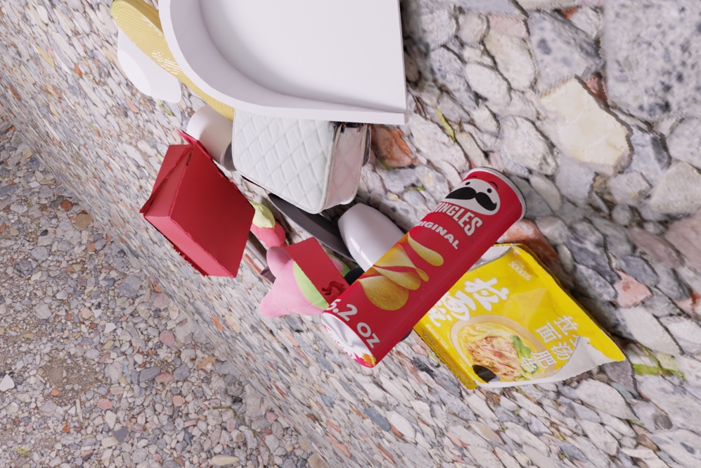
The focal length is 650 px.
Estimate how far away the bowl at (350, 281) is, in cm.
94.7
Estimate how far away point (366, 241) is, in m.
0.834
